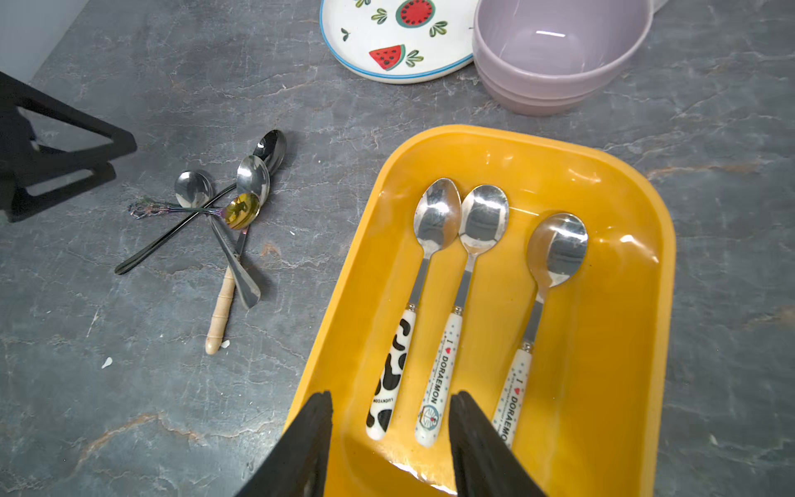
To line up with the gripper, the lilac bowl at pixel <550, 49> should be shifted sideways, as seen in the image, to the left.
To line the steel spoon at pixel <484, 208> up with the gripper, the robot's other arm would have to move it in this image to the left.
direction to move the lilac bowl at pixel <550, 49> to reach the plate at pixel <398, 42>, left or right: left
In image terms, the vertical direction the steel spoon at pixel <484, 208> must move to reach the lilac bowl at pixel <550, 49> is up.
